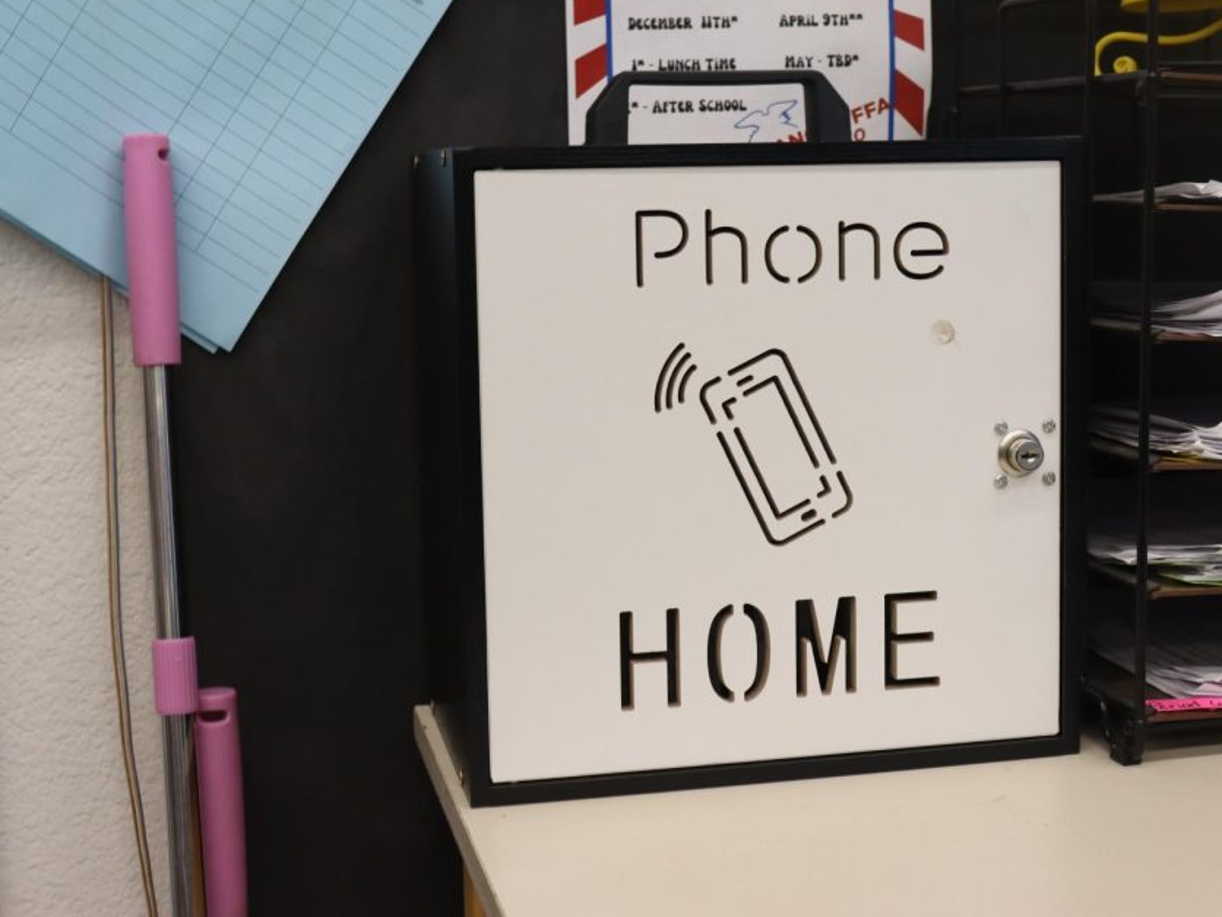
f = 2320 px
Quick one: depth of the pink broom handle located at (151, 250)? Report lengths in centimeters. Roughly 116.3 cm.
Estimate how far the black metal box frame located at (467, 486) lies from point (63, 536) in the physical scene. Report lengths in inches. Roughly 10.3 in.
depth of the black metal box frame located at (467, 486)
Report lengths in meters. Roughly 1.081 m.
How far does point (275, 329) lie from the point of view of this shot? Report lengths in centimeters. Roughly 122.8 cm.
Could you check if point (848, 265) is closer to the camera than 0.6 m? No.
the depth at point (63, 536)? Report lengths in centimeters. Roughly 121.6 cm.
